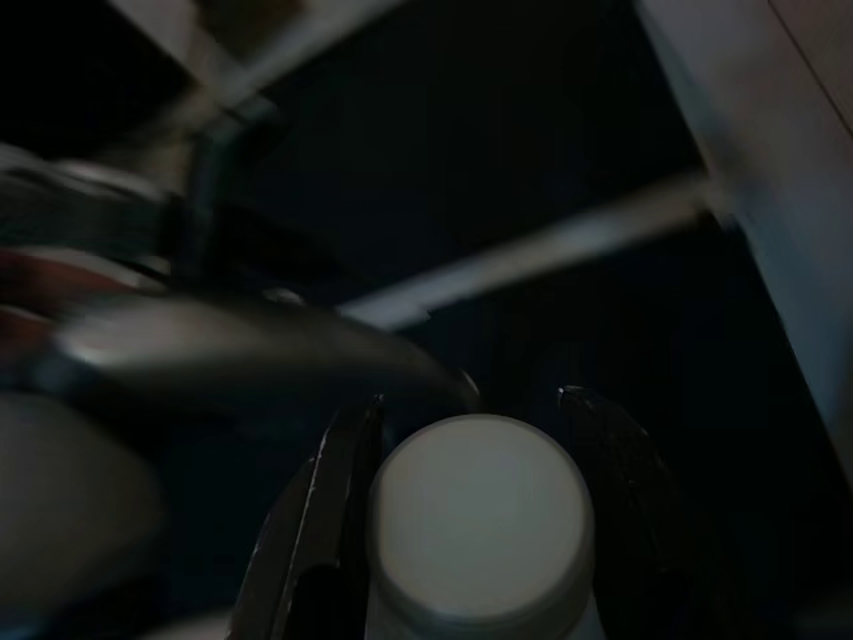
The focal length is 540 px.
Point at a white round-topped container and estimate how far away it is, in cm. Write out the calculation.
Pixel: (481, 550)
Edges: (371, 527), (592, 527)
Apparent span = 592 - 371 = 221 px
Physical span: about 3.1 cm
Depth = focal length * physical span / apparent span = 540 * 3.1 / 221 = 7.6 cm
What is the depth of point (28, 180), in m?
0.373
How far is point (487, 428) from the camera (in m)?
0.087
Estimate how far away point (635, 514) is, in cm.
7.4
